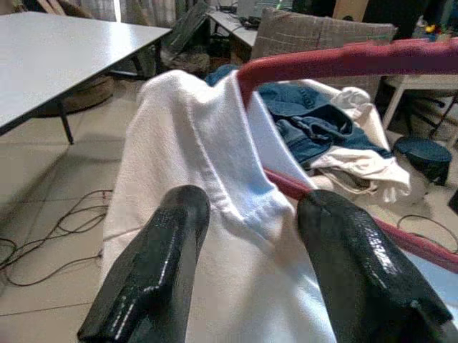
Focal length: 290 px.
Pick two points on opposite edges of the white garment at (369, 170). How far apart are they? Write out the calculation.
Physical size ≈ 15.5 cm
Endpoints: (328, 151), (410, 189)
Apparent size = √((410 − 328)² + (189 − 151)²) = 90 px
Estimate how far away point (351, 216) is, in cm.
7.4
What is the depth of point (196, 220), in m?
0.084
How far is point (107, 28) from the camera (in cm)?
116.4
